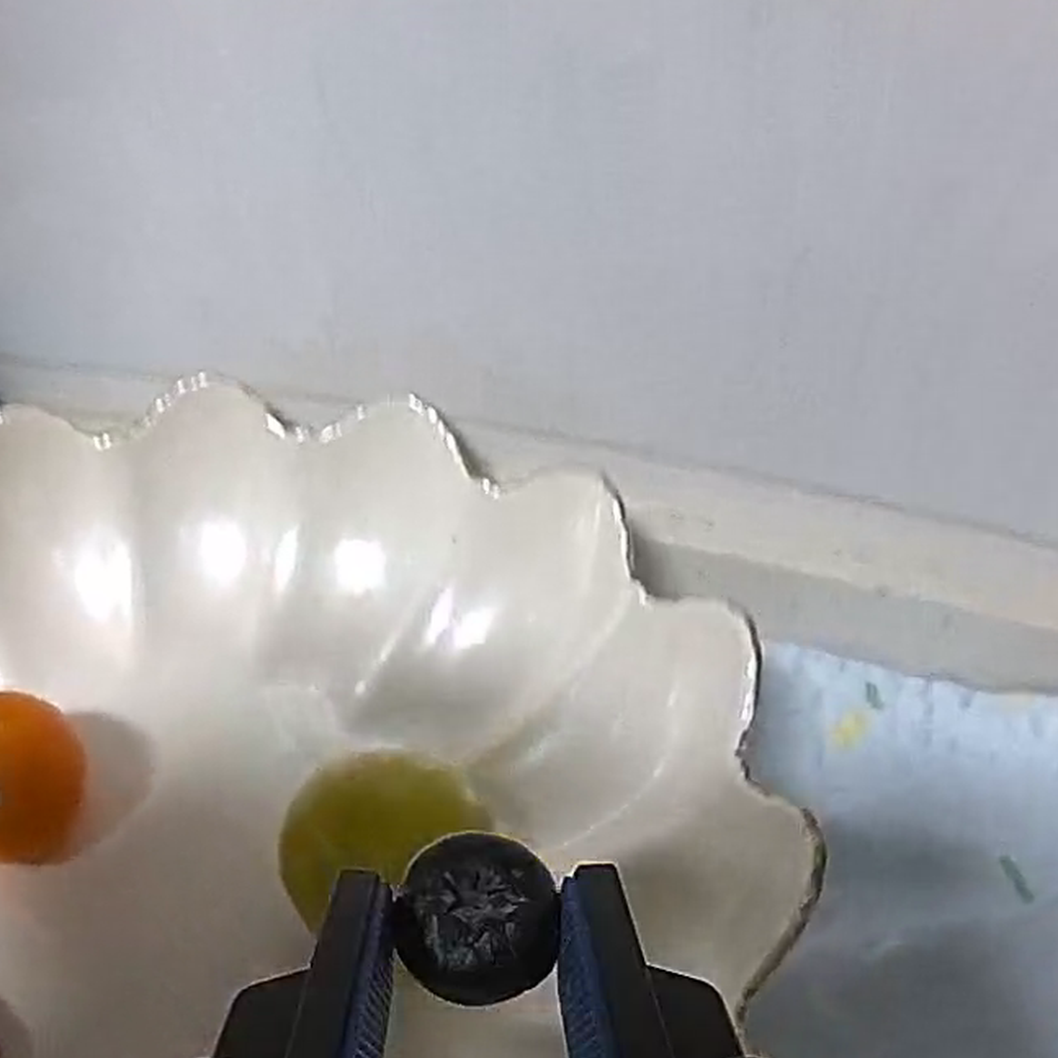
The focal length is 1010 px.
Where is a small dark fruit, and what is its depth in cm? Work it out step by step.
Position in the image: (475, 914)
Edge pixels: (468, 1005), (484, 833)
Apparent span = sqrt((484 - 468)^2 + (1005 - 833)^2) = 173 px
Physical span: about 2.2 cm
Depth = focal length * physical span / apparent span = 1010 * 2.2 / 173 = 12.8 cm
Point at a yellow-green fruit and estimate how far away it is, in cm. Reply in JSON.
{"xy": [372, 808], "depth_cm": 21.0}
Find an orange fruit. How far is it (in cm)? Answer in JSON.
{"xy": [28, 754], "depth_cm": 23.0}
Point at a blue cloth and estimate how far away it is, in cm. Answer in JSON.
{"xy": [981, 808], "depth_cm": 25.9}
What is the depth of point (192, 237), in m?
0.28
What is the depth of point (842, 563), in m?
0.29
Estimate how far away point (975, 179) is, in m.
0.21
